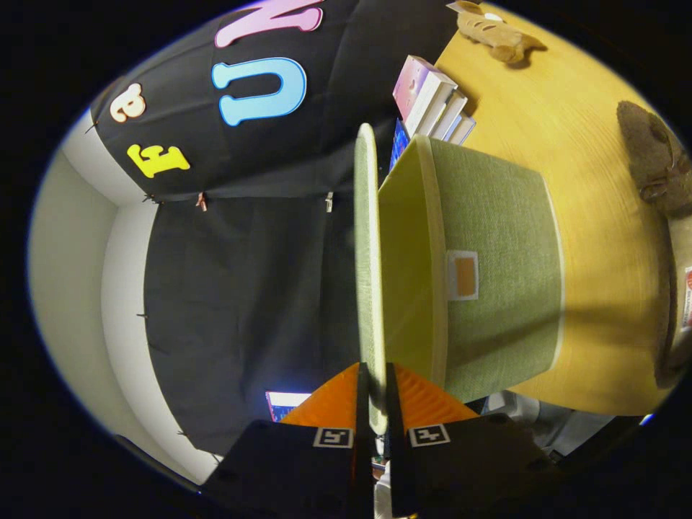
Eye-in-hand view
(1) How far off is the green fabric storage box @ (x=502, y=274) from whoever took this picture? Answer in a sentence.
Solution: From the viewpoint of this photo, the green fabric storage box @ (x=502, y=274) is 16.9 centimeters away.
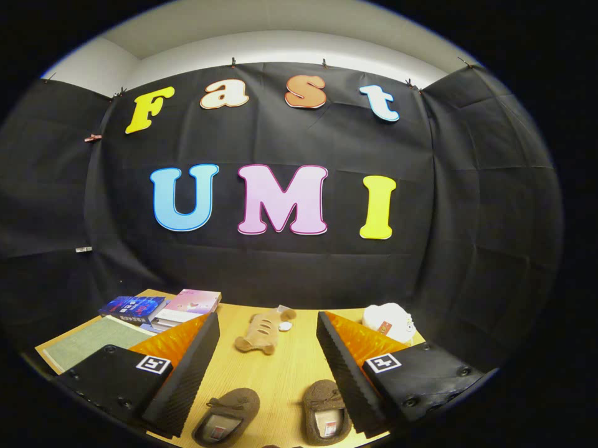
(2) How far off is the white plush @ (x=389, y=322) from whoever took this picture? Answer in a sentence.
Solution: From the viewpoint of this photo, the white plush @ (x=389, y=322) is 44.1 centimeters away.
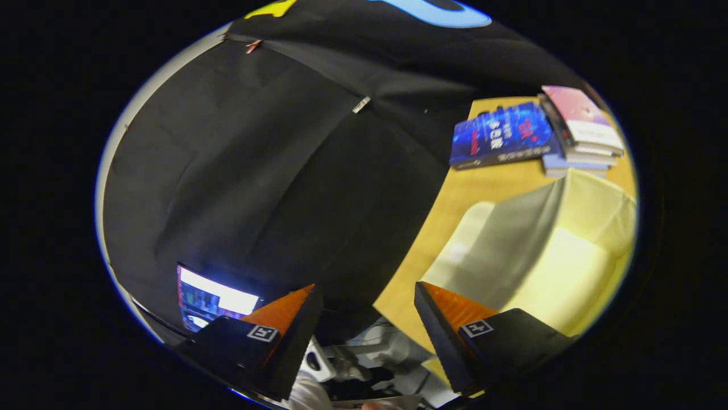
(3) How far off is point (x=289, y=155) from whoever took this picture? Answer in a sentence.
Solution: From the viewpoint of this photo, point (x=289, y=155) is 62.1 centimeters away.
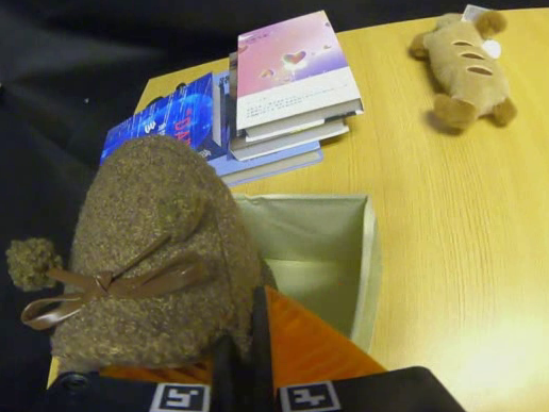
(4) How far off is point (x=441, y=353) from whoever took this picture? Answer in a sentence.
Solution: From the viewpoint of this photo, point (x=441, y=353) is 29.3 centimeters away.
